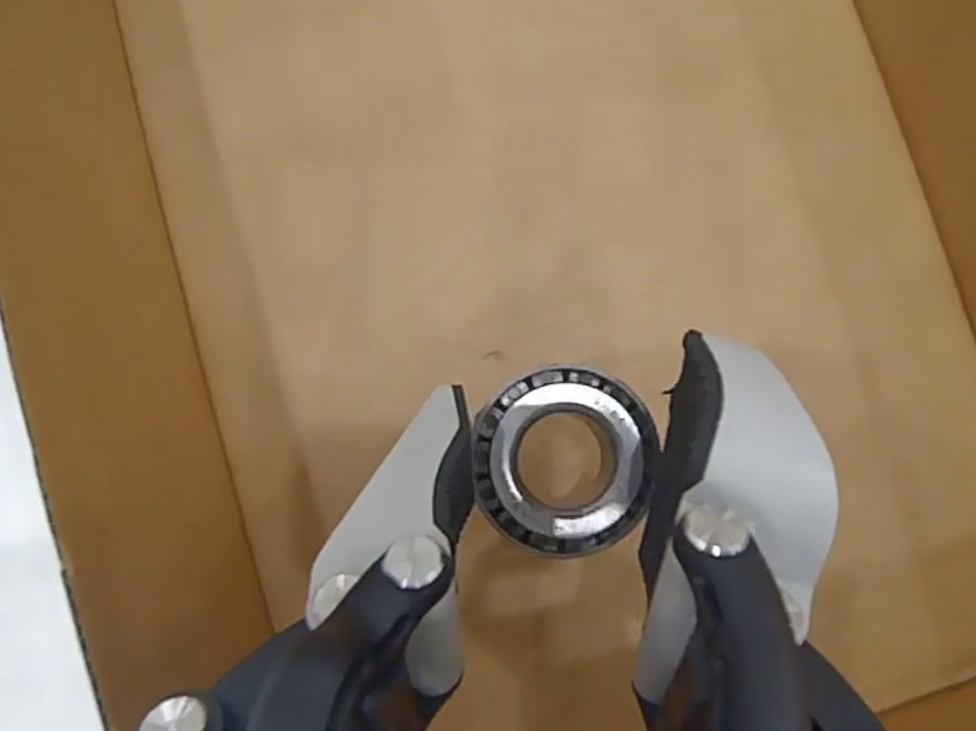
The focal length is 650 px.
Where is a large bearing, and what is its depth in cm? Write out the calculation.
Location: (563, 532)
Opposite edges: (542, 552), (581, 367)
Span in the image = √((581 - 542)² + (552 - 367)²) = 189 px
True span ≈ 3.8 cm
Depth = focal length · true span / span in the image = 650 · 3.8 / 189 = 13.1 cm
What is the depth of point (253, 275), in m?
0.171
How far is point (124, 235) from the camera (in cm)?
15.1
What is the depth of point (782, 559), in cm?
9.0
